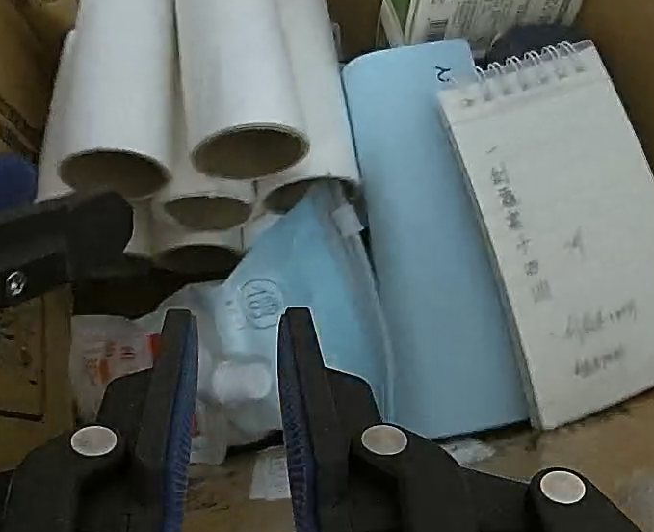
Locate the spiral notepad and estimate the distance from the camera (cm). (x=566, y=225), 19.0 centimetres
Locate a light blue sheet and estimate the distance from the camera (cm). (x=424, y=215), 20.7 centimetres
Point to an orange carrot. Not in view.
